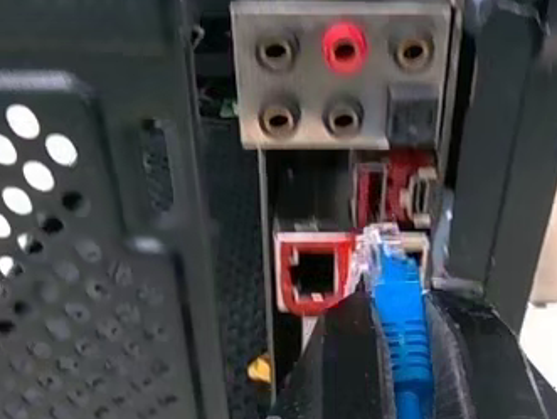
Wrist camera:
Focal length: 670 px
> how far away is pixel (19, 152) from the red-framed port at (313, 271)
6.5 cm
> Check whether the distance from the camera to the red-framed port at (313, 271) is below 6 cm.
no
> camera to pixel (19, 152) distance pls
13.2 cm
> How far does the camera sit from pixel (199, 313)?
15.2 cm
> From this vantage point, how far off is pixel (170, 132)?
13.1 cm
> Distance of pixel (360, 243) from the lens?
14.1 cm
